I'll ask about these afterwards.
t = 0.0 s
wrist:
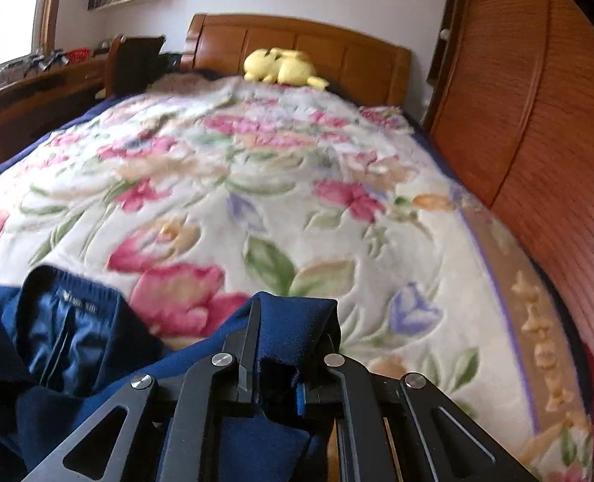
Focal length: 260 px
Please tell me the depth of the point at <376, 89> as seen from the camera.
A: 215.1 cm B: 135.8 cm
B
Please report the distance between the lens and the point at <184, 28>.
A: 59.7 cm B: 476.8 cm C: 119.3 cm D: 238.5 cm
C
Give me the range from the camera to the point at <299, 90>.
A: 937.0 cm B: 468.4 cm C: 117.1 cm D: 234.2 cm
C
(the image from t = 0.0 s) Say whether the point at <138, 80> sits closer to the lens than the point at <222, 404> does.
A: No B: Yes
A
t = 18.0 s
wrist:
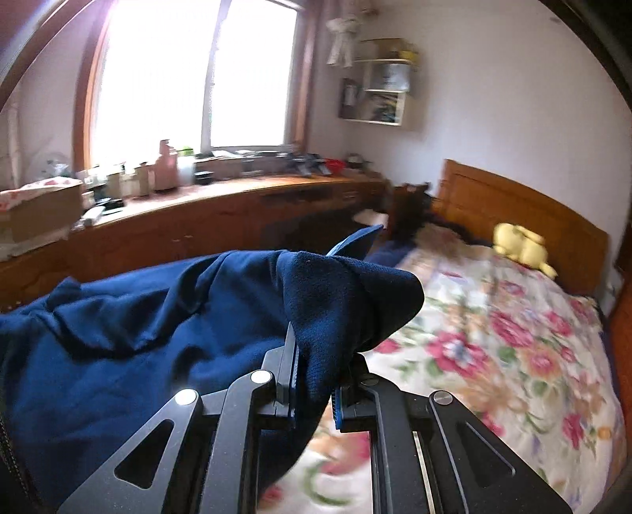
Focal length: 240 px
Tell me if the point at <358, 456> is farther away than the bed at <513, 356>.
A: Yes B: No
B
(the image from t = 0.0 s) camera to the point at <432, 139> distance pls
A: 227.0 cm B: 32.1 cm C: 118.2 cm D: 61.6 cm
C
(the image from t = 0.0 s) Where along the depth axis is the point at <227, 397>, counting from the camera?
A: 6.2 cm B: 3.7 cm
A
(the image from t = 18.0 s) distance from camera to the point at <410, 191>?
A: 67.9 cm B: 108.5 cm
B
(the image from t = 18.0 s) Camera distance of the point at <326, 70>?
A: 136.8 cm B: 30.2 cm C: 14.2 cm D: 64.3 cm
A
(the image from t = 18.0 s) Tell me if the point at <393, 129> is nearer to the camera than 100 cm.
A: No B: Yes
A
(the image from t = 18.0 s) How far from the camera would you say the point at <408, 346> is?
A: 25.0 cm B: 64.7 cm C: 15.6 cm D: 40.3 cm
B
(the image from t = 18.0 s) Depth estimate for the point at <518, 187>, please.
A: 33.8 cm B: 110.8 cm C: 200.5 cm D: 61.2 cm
B
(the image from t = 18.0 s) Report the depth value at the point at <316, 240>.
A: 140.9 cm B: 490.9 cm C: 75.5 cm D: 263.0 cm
A
